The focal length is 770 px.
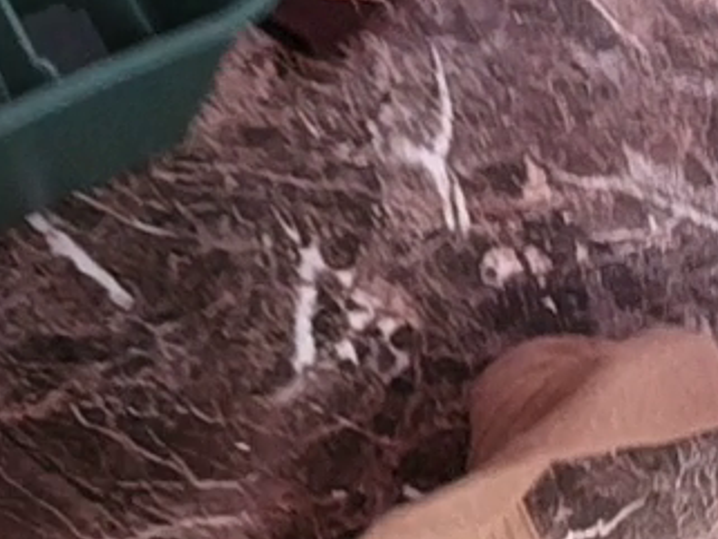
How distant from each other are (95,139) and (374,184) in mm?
103

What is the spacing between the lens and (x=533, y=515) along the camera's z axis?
9.40 inches

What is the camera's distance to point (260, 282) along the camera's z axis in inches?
9.09

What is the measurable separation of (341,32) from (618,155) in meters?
0.12

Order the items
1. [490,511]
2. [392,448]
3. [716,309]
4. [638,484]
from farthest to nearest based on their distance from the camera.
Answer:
[716,309] > [638,484] > [392,448] > [490,511]

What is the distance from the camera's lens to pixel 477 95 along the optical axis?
0.28 meters

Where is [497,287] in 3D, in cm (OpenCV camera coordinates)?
(4.7, 0.6, 25.7)

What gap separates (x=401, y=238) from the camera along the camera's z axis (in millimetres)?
250

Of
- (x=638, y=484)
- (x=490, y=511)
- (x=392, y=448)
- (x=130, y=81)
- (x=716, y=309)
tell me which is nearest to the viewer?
(x=130, y=81)

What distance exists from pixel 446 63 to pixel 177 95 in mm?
127

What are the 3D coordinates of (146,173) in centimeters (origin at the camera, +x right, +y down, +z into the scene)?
(-6.5, -3.0, 22.9)

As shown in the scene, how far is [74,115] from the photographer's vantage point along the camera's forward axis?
5.95 inches

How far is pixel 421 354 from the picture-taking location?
0.24m

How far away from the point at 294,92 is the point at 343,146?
25 mm

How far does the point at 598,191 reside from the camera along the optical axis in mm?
282

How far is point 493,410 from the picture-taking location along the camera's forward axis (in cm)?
21.9

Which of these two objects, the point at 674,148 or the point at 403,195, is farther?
the point at 674,148

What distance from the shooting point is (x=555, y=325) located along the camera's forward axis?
26.0cm

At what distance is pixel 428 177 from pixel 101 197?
10.8 centimetres

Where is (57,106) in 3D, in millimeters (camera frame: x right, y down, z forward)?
(-59, -32, 140)

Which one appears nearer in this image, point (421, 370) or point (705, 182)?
point (421, 370)

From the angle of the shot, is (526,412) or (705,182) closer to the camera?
(526,412)
